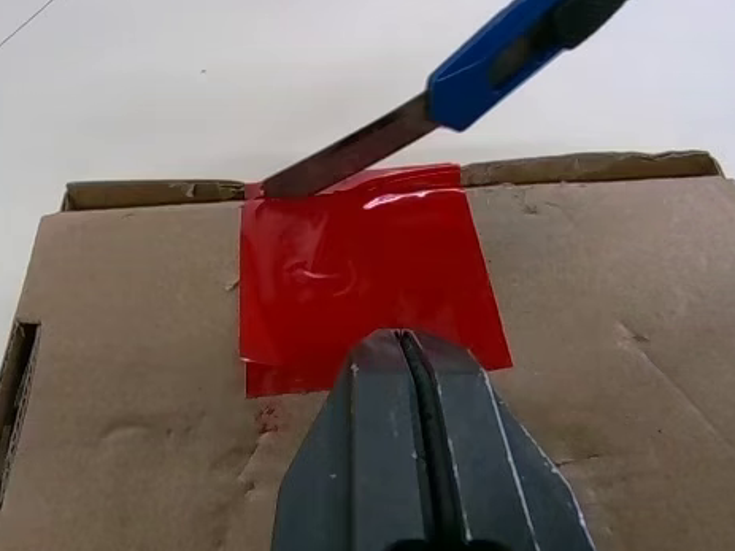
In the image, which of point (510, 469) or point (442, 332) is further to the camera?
point (442, 332)

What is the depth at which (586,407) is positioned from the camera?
103 millimetres

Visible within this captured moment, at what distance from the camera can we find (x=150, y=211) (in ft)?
0.42

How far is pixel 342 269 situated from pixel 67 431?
0.05 metres

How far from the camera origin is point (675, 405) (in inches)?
4.06

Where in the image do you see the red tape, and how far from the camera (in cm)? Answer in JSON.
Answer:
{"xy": [367, 270], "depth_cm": 11.7}

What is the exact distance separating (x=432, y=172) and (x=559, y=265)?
3.3cm

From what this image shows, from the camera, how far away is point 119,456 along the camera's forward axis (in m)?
0.10

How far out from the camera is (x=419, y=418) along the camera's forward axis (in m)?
0.07

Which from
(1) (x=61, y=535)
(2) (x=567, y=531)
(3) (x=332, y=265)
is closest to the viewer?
(2) (x=567, y=531)

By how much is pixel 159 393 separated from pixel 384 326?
3.9 centimetres

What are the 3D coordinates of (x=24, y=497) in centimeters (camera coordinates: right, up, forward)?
(-5.0, -3.2, 8.8)

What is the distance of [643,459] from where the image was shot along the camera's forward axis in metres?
0.10

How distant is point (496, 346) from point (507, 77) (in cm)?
5.6

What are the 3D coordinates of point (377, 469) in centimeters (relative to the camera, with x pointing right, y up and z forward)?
(0.1, -1.9, 6.2)

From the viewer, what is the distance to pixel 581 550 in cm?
5.8

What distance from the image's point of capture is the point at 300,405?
0.320ft

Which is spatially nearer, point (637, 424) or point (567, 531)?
point (567, 531)
